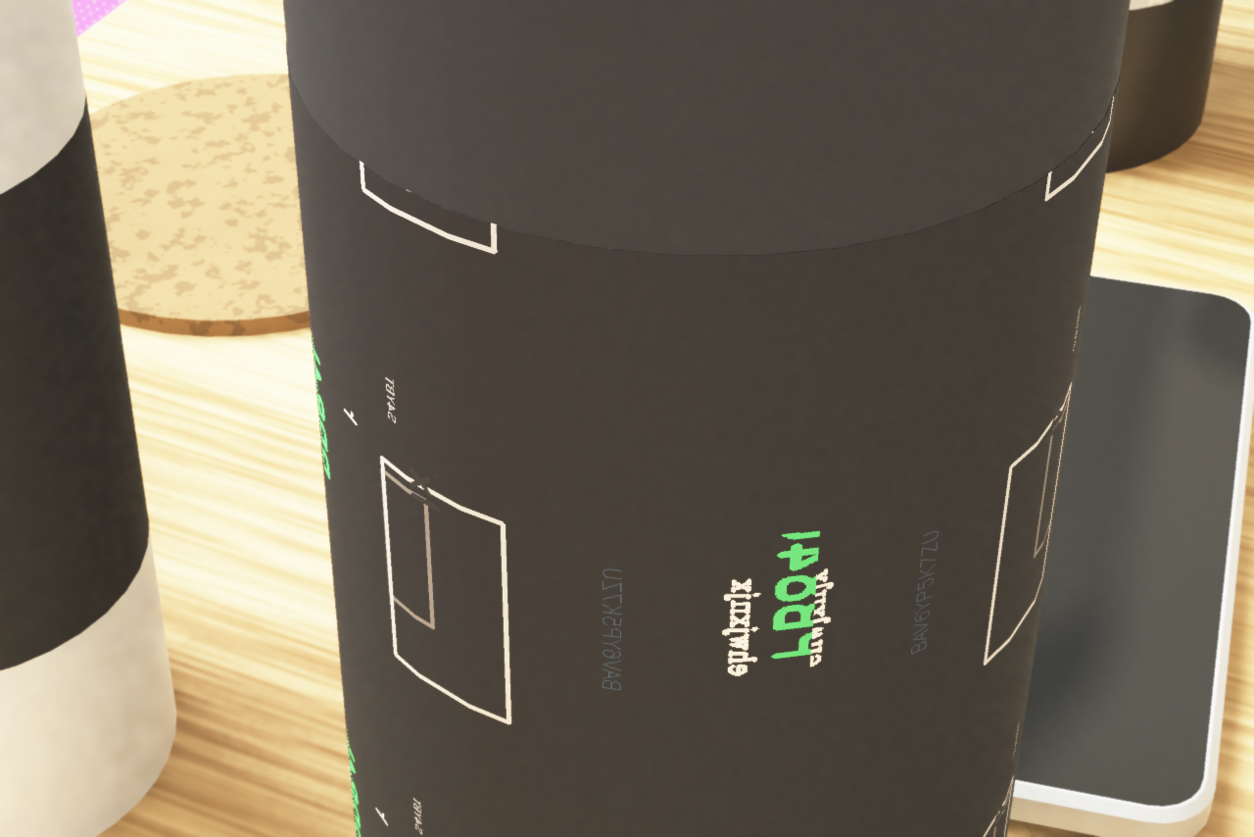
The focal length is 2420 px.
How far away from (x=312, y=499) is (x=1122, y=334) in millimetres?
158

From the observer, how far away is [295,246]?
1.630 ft

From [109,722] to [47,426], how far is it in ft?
0.19

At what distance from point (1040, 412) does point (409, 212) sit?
0.07 meters

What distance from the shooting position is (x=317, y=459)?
17.63 inches

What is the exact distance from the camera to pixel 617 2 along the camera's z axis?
0.21 meters

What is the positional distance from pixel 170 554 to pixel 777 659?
19.7cm

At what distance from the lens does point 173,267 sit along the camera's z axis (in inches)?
19.32

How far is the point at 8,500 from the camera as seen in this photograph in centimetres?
32.9

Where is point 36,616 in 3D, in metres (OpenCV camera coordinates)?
(-0.084, 0.028, 0.343)

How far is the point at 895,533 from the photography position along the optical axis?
0.25 meters

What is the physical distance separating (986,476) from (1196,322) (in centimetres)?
23.0

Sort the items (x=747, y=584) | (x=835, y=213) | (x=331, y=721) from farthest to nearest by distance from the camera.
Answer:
(x=331, y=721) > (x=747, y=584) > (x=835, y=213)

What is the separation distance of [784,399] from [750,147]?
2.9 cm

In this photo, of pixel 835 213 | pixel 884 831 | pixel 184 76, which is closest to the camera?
pixel 835 213

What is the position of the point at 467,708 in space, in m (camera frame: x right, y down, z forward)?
(-0.018, 0.032, 0.269)

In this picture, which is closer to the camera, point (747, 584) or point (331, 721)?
point (747, 584)

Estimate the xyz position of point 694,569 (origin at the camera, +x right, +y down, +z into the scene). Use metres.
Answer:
(0.007, 0.015, 0.246)

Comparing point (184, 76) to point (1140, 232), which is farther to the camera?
point (184, 76)

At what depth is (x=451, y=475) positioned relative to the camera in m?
0.25

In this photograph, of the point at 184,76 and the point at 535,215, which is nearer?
the point at 535,215

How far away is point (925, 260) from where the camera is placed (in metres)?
0.23

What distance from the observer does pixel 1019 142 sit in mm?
228
